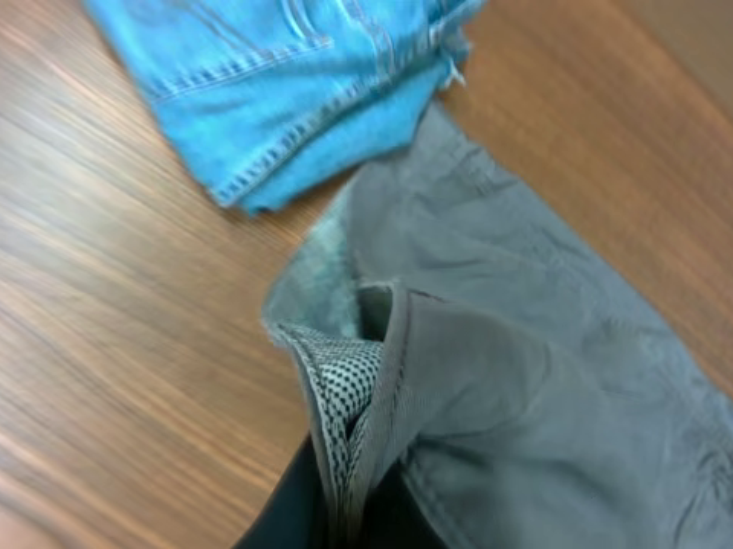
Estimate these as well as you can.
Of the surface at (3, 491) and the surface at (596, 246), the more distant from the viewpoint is the surface at (596, 246).
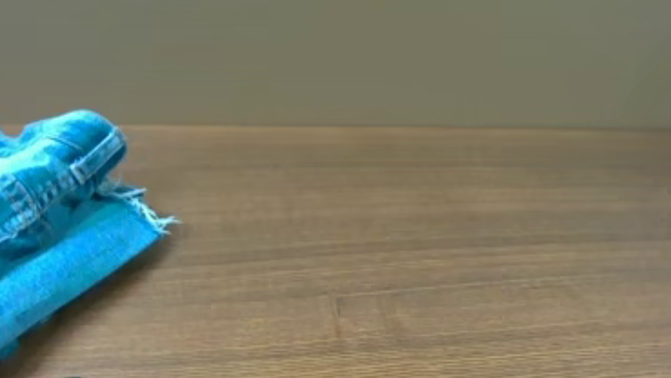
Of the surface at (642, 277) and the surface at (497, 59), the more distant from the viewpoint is the surface at (497, 59).
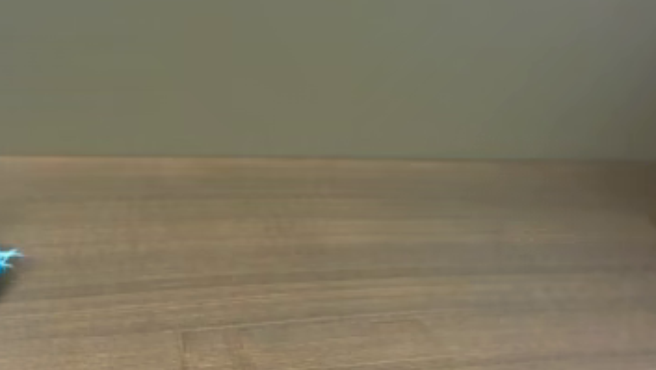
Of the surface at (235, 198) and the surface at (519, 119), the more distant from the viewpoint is the surface at (519, 119).
